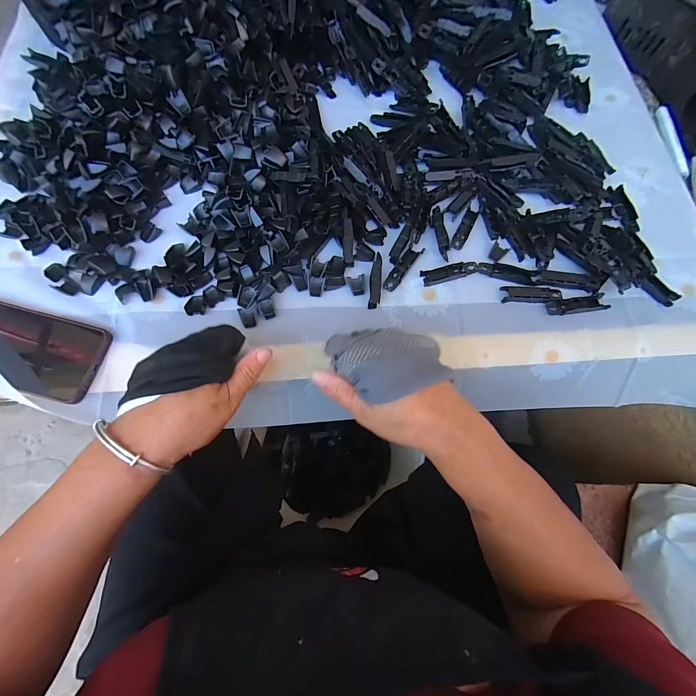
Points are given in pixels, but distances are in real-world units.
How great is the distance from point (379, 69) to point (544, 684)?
612 mm

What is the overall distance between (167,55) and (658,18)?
0.774 meters

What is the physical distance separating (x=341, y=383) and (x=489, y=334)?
0.579ft

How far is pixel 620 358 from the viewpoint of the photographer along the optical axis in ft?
1.166

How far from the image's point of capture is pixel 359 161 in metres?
0.410

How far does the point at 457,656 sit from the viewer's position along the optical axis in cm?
19.2

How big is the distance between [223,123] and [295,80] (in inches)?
4.83

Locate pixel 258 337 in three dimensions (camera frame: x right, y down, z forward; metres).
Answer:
(-0.092, -0.011, 0.354)

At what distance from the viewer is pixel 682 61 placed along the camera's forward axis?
22.36 inches

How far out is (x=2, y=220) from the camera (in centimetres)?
39.0

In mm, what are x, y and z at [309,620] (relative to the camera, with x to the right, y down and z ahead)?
(-24, 167, 213)

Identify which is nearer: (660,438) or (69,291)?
(69,291)

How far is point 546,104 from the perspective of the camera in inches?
17.72

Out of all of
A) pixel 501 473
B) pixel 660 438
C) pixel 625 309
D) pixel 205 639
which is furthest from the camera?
pixel 660 438

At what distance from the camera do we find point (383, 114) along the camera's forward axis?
1.462 feet

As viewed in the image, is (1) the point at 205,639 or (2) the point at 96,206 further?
(2) the point at 96,206

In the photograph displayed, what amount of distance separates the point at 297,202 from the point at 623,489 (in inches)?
21.84

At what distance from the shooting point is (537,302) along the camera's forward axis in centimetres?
37.1

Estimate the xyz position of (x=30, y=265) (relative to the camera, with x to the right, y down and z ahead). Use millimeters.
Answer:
(-346, -90, 375)

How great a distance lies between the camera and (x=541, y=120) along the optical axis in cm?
44.8

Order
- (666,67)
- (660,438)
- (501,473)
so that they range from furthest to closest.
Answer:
(666,67)
(660,438)
(501,473)

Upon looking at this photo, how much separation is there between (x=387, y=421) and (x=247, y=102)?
387 millimetres
